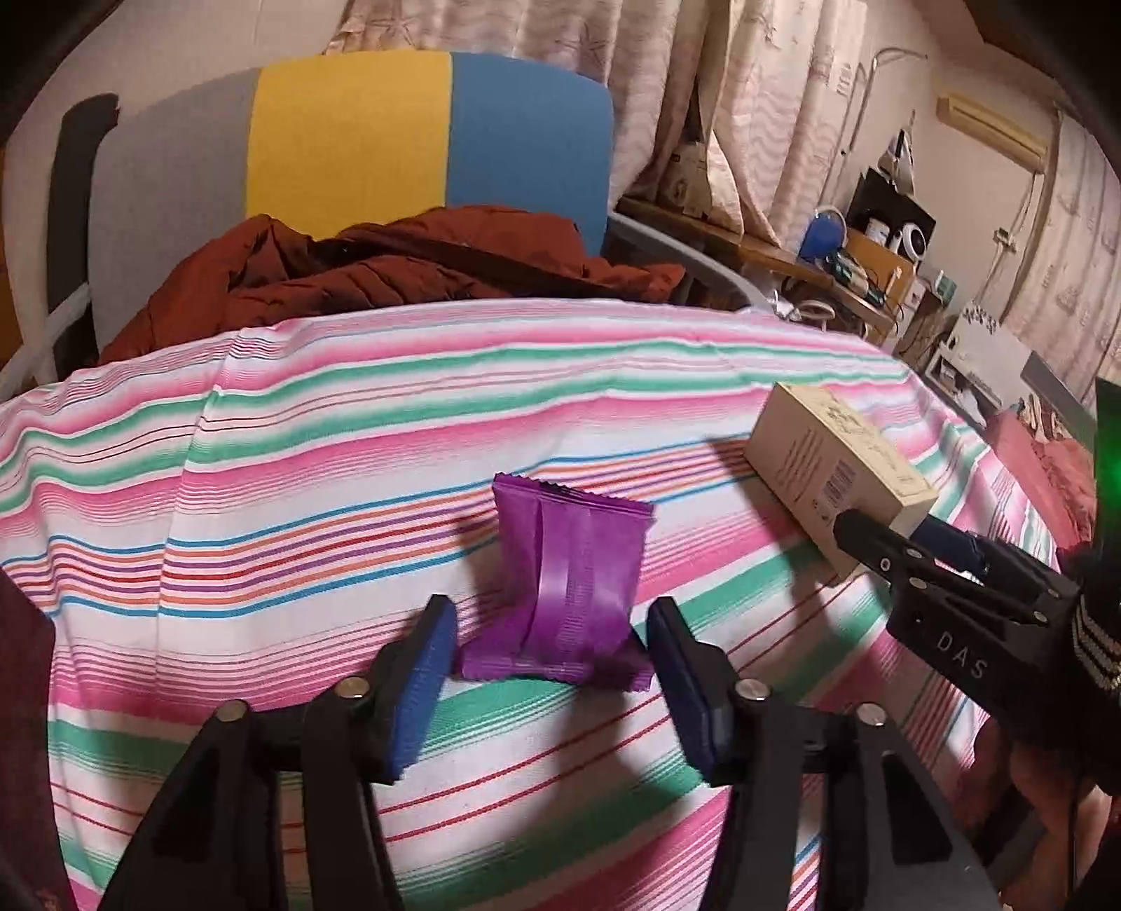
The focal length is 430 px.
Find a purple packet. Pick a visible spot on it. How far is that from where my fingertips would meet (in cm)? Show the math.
Where the fingertips would meet: at (549, 601), depth ≈ 13.1 cm
Purple packet: at (568, 582), depth ≈ 11.1 cm
Ahead = object depth − fingertip depth = 11.1 − 13.1 = -2.0 cm
Right of the fingertips ≈ 0.5 cm
Down from the fingertips ≈ -1.0 cm
Distance = √(ahead² + right² + down²) = √((-2.0)² + 0.5² + (-1.0)²) = 2.3 cm
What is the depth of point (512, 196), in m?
0.705
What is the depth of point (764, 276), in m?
0.918
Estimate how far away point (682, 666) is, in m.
0.083
